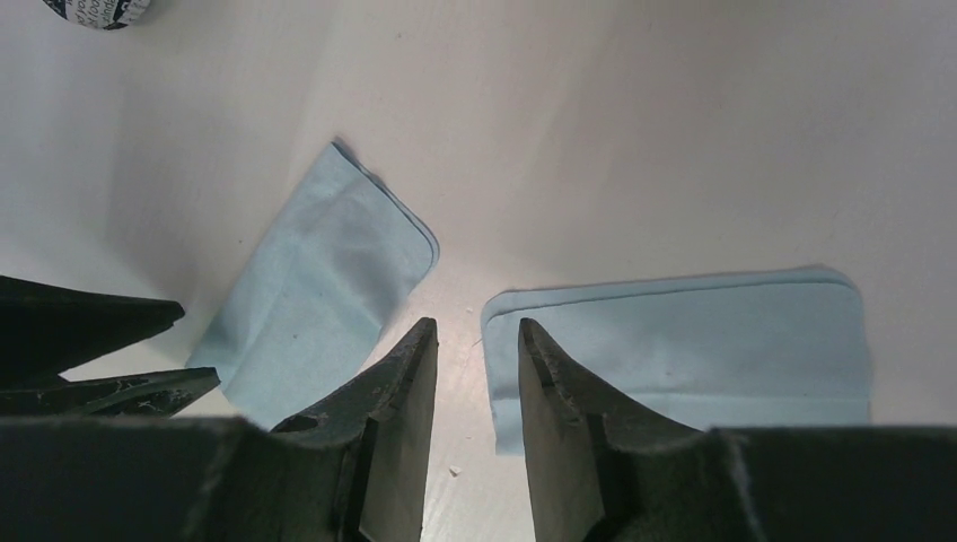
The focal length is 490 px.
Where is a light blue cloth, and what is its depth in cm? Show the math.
Position in the image: (732, 349)
Opposite edges: (488, 374), (866, 342)
Size in the image = sqrt((866 - 488)^2 + (374 - 342)^2) = 379 px
Actual size: about 13.6 cm
Depth = focal length * actual size / size in the image = 490 * 13.6 / 379 = 17.6 cm
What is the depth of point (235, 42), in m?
0.20
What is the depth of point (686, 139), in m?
0.17
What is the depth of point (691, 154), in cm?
17.0
